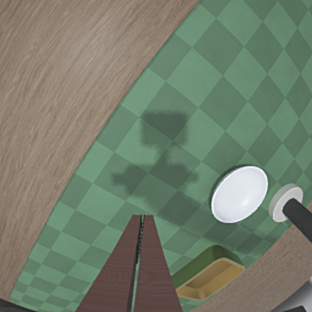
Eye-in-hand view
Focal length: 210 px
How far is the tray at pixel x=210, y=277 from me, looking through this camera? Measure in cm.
44.6
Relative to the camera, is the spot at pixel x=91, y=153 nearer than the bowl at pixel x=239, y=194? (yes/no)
yes
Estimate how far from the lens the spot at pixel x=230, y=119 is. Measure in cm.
29.4
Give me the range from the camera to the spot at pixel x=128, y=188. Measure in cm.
30.7
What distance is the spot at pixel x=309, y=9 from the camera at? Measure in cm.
24.0
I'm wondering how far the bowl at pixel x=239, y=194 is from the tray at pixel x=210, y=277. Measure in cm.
25.0
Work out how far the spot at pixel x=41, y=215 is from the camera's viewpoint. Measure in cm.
122.2
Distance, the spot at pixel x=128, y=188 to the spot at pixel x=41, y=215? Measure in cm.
122.1
